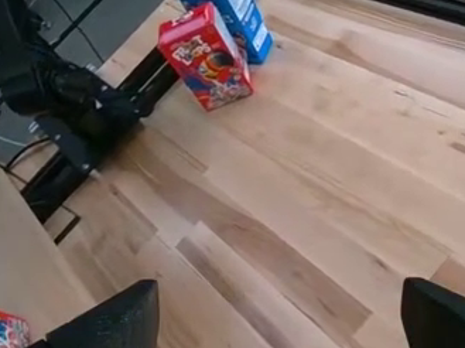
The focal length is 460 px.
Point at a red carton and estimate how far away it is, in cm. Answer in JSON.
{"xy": [197, 45], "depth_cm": 54.8}
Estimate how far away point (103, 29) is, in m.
2.59
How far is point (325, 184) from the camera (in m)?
0.51
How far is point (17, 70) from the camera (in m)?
0.56
